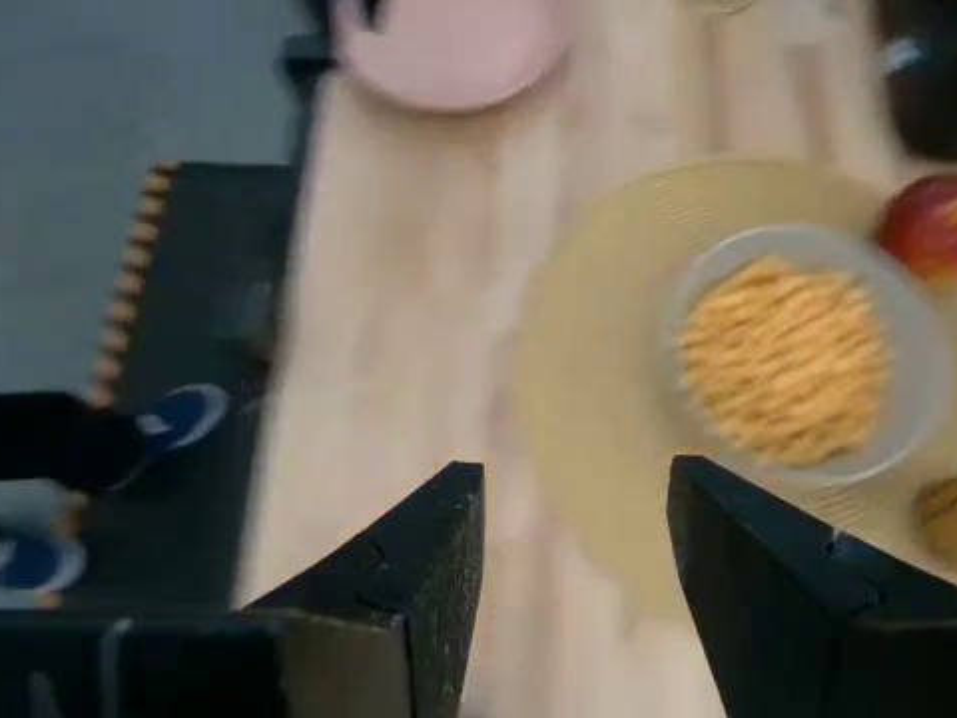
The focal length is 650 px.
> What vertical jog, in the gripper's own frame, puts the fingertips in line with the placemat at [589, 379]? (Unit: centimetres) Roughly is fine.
It's 11 centimetres down in the gripper's frame.
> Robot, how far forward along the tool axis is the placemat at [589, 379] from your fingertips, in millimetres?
328 millimetres along the approach axis.
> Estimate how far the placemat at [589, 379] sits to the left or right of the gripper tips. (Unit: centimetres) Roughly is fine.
Looks like 4 centimetres to the right.
